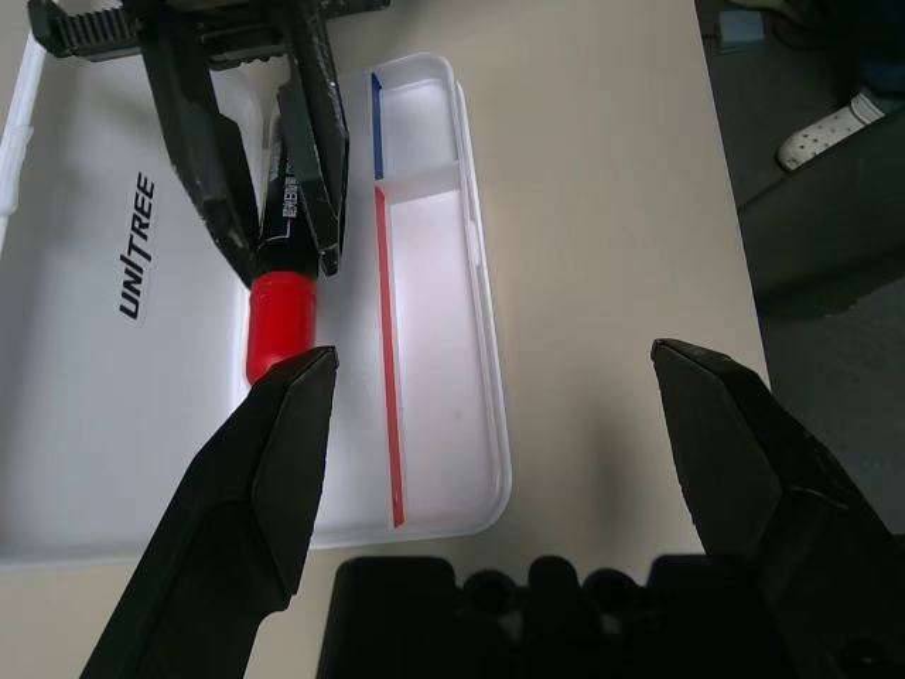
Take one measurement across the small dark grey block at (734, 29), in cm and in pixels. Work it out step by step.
Physical size ≈ 7.6 cm
Edges: (719, 29), (762, 29)
Apparent size = 762 - 719 = 43 px
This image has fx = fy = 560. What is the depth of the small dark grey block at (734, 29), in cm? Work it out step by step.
Depth = focal length * physical size / apparent size = 560 * 7.6 / 43 = 99.0 cm
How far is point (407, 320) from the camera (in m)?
0.21
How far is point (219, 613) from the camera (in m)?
0.08
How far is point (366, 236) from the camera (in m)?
0.23
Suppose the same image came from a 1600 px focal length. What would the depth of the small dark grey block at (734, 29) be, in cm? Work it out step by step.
Depth = focal length * physical size / apparent size = 1600 * 7.6 / 43 = 282.8 cm
